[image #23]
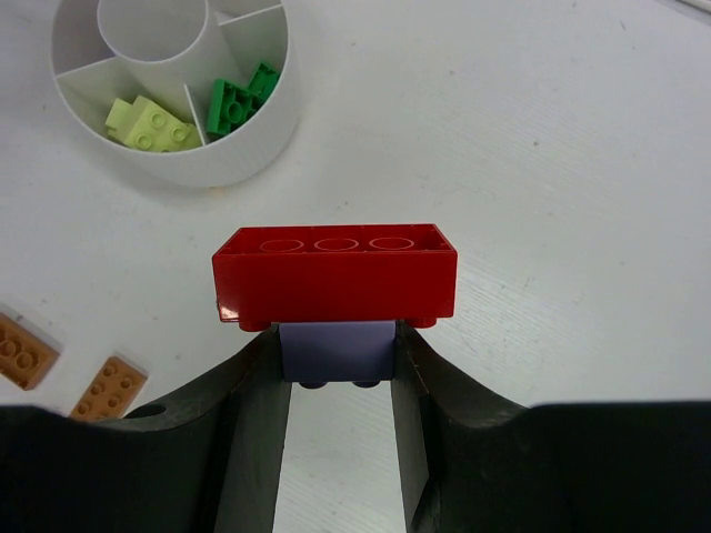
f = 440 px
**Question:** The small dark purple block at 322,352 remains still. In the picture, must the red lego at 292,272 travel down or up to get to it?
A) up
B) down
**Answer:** B

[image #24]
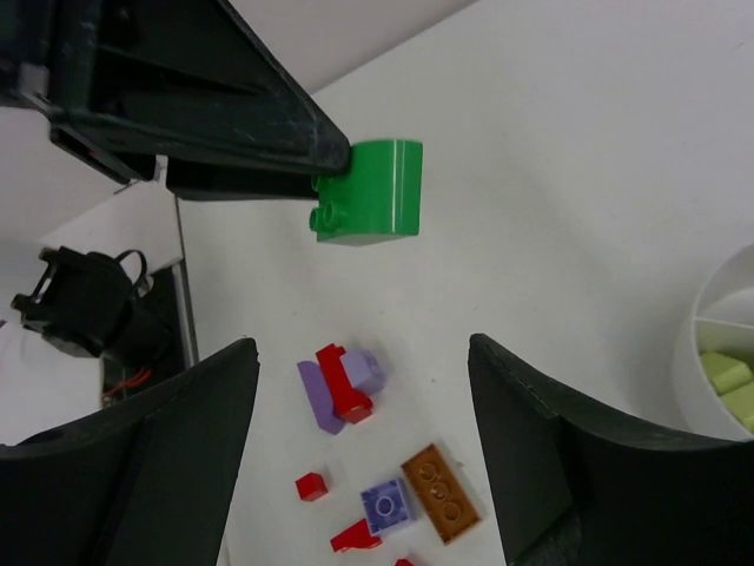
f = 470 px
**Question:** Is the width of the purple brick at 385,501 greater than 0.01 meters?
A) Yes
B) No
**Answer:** A

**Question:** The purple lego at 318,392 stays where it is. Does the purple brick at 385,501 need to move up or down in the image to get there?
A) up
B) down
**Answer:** A

